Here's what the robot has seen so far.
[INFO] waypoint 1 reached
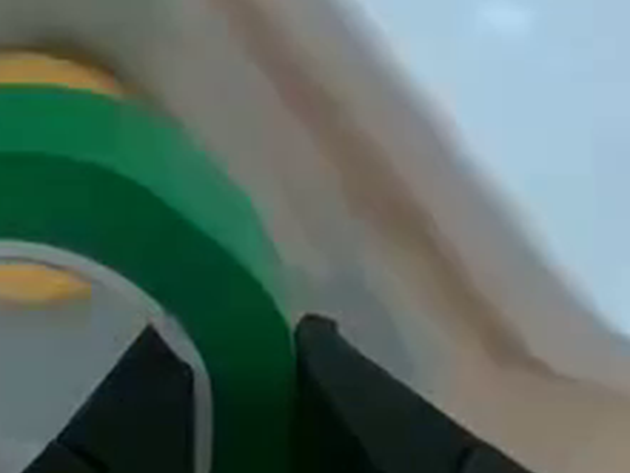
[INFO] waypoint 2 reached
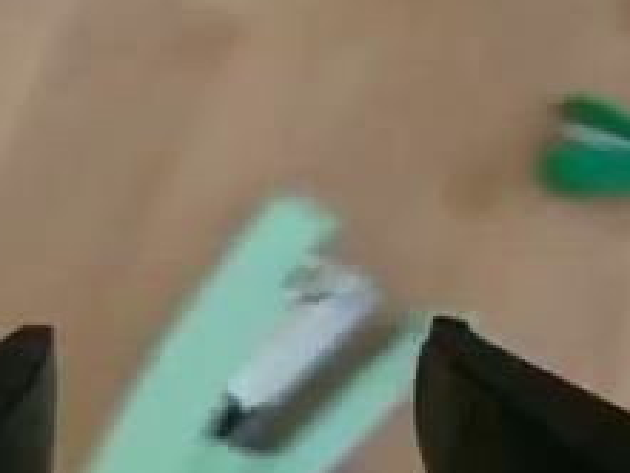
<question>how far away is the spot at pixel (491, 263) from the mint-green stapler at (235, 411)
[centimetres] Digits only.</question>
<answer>9.6</answer>
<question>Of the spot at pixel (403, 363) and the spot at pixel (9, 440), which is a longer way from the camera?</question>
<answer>spot at pixel (403, 363)</answer>
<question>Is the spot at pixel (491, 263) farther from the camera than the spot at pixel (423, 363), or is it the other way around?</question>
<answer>spot at pixel (491, 263)</answer>
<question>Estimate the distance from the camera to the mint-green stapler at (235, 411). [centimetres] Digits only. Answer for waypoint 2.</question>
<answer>24.0</answer>
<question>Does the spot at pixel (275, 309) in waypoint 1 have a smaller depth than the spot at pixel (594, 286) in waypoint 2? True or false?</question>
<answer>true</answer>
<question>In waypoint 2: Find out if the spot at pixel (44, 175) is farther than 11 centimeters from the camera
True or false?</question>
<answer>true</answer>
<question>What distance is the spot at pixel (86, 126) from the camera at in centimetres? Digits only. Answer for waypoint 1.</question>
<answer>9.7</answer>
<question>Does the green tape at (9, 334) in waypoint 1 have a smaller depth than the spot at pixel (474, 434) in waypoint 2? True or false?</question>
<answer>false</answer>
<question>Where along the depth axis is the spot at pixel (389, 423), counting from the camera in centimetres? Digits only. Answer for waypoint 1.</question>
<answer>8.2</answer>
